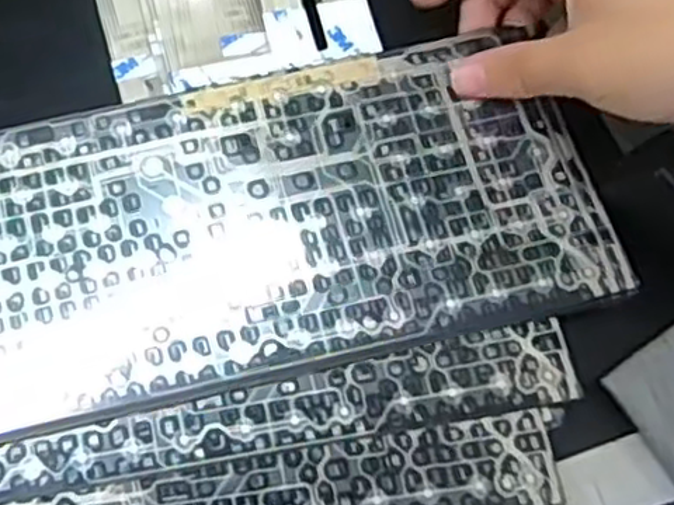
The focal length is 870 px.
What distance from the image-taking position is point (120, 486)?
31.2cm

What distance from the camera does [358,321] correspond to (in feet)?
1.126

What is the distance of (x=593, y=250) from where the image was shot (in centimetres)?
36.9

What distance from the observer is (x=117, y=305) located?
32.8 cm

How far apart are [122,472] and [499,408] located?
5.63 inches

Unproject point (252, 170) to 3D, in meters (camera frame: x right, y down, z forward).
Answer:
(-0.035, -0.034, 0.353)

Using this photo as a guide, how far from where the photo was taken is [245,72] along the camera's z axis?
0.365 meters

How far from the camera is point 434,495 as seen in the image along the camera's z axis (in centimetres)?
33.4

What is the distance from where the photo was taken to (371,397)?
13.33 inches

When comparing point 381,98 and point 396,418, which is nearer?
point 396,418

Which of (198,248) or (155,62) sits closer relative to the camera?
(198,248)

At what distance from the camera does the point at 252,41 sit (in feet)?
1.227

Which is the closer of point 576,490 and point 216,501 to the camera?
point 216,501

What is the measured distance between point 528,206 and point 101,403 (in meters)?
0.188

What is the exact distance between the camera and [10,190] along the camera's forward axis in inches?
13.19

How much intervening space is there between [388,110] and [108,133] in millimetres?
118

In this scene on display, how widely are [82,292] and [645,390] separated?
0.220 meters

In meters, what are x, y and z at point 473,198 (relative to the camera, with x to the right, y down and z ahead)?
(0.054, -0.023, 0.368)

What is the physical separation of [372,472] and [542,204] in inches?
5.09

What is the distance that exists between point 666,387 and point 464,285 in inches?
3.32

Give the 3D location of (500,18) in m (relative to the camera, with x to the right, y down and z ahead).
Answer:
(0.071, -0.104, 0.398)
